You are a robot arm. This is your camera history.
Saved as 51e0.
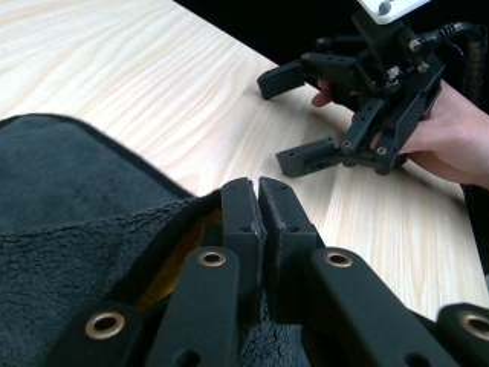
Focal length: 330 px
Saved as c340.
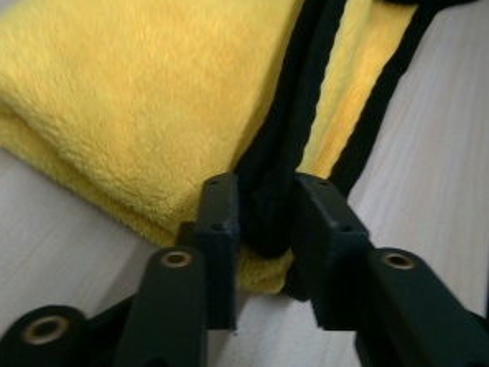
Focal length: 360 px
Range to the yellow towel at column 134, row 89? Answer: The depth of the yellow towel at column 134, row 89 is 13.4 cm.
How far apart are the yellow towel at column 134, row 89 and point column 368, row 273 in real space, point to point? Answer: A straight line from the yellow towel at column 134, row 89 to point column 368, row 273 would be 10.6 cm long.
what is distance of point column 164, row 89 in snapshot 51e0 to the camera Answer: The distance from the camera to point column 164, row 89 in snapshot 51e0 comes out to 25.9 cm.
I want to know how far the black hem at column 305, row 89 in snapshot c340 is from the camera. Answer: The black hem at column 305, row 89 in snapshot c340 has a depth from the camera of 12.1 cm.
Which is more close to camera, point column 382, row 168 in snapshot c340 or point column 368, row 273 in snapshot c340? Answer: Between point column 382, row 168 in snapshot c340 and point column 368, row 273 in snapshot c340, the one that comes first in depth is point column 368, row 273 in snapshot c340.
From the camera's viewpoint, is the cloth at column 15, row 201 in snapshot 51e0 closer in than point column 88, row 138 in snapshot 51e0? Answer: Yes.
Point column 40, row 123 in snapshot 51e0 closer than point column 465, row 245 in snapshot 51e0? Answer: Yes.
